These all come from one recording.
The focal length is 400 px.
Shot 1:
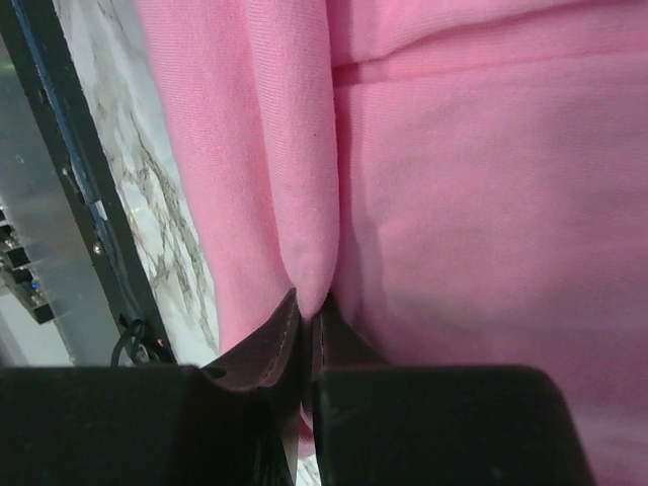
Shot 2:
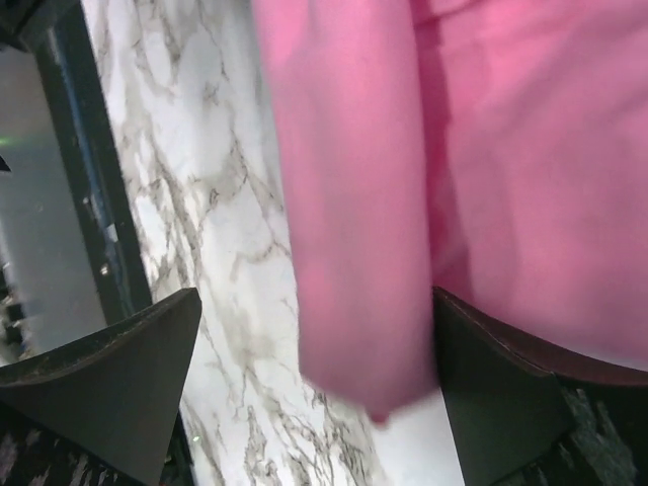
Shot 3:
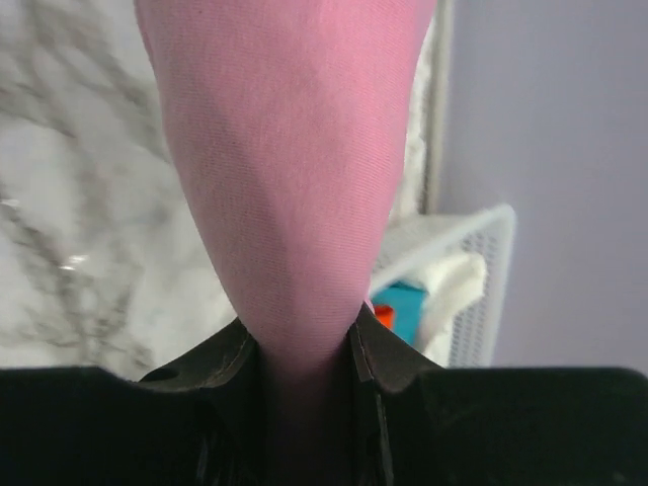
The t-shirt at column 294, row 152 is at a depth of 9 centimeters.
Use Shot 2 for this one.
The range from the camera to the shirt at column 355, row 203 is 13 centimeters.
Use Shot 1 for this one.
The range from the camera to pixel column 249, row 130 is 12 centimeters.
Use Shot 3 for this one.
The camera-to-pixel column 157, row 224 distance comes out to 28 centimeters.
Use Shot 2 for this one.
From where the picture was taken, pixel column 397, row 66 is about 12 centimeters away.
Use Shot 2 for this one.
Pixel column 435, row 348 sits 14 centimeters from the camera.
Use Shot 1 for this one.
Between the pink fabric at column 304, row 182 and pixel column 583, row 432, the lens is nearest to pixel column 583, row 432.
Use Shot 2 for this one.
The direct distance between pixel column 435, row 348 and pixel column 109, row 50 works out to 31 centimeters.
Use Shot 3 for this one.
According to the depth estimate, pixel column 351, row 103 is 9 centimeters from the camera.
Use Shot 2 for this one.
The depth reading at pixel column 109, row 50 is 30 centimeters.
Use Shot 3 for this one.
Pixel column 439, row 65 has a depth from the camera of 43 centimeters.
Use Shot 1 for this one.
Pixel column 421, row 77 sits 9 centimeters from the camera.
